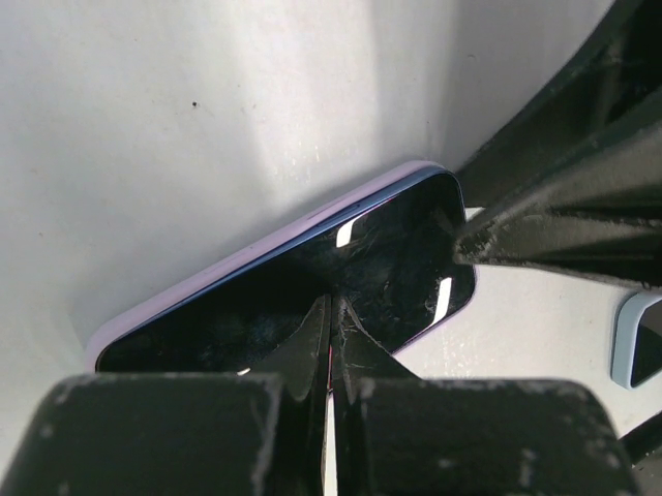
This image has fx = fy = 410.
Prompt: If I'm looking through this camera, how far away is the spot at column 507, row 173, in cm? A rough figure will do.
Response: Roughly 16 cm from the viewpoint.

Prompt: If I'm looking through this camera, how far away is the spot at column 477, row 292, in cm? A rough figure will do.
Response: Roughly 20 cm from the viewpoint.

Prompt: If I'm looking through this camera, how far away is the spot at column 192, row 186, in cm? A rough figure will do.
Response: Roughly 13 cm from the viewpoint.

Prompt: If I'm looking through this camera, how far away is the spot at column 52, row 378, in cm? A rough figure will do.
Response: Roughly 13 cm from the viewpoint.

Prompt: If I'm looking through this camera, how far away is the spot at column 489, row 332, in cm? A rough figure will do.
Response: Roughly 22 cm from the viewpoint.

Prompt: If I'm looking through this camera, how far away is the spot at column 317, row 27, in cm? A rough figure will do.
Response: Roughly 13 cm from the viewpoint.

